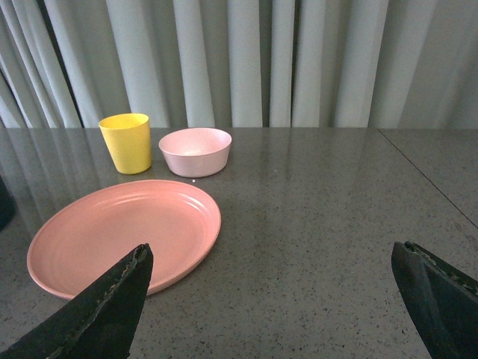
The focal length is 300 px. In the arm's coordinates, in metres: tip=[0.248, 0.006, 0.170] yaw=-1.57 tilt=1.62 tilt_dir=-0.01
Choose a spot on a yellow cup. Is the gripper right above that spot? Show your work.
Yellow cup: at (125, 131)
Where the gripper would land: below the image
Error right in the image ≈ -0.182 m
Error up in the image ≈ 0.353 m
Image right, in the arm's axes = (cos(yaw), sin(yaw)) = (cos(-1.57), sin(-1.57)) = (0.001, -1.000)
Image up, in the arm's axes = (-sin(yaw), cos(yaw)) = (1.000, 0.001)
Move = error right × image right + error up × image up = -0.182 × (0.001, -1.000) + 0.353 × (1.000, 0.001) = (0.353, 0.182) m
New position = tip + move = (0.248, 0.006) + (0.353, 0.182) = (0.601, 0.188) m
Length of the move = √(0.353² + 0.182²) = 0.397 m
Lined up (within 0.02 m)? 0.397 ≥ 0.02, so no
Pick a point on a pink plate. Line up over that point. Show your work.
Pink plate: at (173, 216)
Where the gripper would land: below the image
Error right in the image ≈ -0.097 m
Error up in the image ≈ 0.241 m
Image right, in the arm's axes = (cos(yaw), sin(yaw)) = (cos(-1.57), sin(-1.57)) = (0.001, -1.000)
Image up, in the arm's axes = (-sin(yaw), cos(yaw)) = (1.000, 0.001)
Move = error right × image right + error up × image up = -0.097 × (0.001, -1.000) + 0.241 × (1.000, 0.001) = (0.241, 0.097) m
New position = tip + move = (0.248, 0.006) + (0.241, 0.097) = (0.489, 0.103) m
Length of the move = √(0.241² + 0.097²) = 0.260 m
Lined up before the move (within 0.02 m)? 0.260 ≥ 0.02, so no
